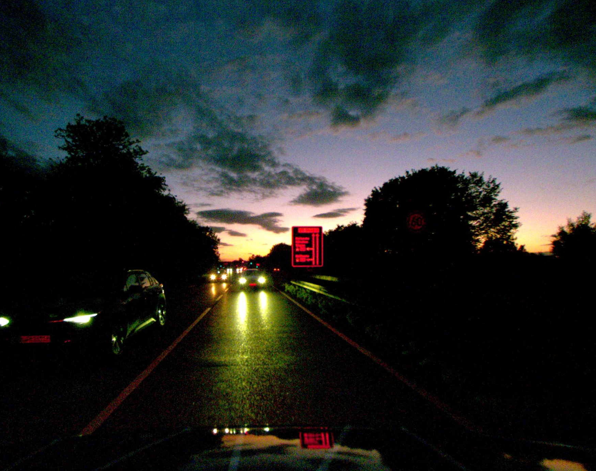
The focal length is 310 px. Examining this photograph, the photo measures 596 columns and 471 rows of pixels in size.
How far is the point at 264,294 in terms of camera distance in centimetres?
1839

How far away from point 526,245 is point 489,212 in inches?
1729

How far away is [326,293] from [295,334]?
4693 mm

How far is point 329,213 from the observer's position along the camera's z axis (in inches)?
1006

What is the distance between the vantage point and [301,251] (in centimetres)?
2550

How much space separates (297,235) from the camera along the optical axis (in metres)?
25.5

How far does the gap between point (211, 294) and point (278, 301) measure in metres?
5.77

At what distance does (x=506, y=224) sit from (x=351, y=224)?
2934cm

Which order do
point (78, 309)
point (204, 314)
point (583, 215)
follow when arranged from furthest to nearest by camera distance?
point (583, 215) > point (204, 314) > point (78, 309)

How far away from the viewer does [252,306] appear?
12.9 metres

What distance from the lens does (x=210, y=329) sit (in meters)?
7.96

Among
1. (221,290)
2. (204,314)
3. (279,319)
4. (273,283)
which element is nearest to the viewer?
(279,319)

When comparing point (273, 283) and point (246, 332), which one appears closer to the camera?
point (246, 332)

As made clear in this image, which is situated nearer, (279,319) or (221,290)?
(279,319)

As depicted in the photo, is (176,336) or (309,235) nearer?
(176,336)

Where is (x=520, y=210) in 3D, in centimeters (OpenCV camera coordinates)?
(1839, -190, 3052)

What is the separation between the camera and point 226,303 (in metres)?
14.1

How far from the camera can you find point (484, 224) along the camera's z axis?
97.0 feet

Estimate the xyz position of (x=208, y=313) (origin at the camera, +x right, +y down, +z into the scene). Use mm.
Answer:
(-3362, 2871, 10957)

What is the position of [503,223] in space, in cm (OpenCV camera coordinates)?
(1648, -79, 2924)

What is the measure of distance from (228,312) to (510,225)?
2715 cm

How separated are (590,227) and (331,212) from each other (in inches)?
974

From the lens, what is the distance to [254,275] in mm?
23588
